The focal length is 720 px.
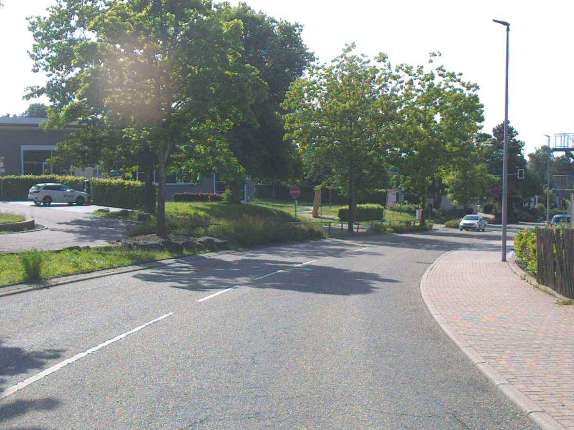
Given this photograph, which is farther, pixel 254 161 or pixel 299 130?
pixel 254 161

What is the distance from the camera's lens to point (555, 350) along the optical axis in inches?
336

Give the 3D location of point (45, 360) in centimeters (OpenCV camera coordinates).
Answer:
(-258, 148, 759)

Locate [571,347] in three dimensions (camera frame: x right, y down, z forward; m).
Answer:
(3.34, 1.49, 8.66)

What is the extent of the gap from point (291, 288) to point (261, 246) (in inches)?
607

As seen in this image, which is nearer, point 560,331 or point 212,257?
point 560,331

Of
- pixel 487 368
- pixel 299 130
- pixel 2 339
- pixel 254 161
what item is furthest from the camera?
pixel 254 161

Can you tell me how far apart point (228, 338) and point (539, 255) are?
372 inches

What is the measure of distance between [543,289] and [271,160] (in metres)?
45.3

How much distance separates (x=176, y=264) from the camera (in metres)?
21.4

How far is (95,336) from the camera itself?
30.0 feet

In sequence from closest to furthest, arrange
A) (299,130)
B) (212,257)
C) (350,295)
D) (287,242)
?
(350,295)
(212,257)
(287,242)
(299,130)

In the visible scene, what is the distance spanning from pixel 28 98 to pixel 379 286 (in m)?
32.2

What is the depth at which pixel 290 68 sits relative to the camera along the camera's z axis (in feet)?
193

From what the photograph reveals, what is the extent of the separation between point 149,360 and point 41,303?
17.5 feet

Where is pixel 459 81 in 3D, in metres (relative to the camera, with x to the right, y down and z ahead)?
(14.56, -10.80, 62.06)

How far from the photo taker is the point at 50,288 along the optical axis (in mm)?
14695

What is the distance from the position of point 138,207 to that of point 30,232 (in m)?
18.7

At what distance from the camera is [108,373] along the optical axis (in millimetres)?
7019

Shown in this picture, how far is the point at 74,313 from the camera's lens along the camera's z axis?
36.8 ft

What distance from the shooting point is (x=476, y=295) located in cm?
1444

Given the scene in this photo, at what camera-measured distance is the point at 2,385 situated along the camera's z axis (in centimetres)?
643

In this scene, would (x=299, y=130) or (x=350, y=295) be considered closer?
(x=350, y=295)
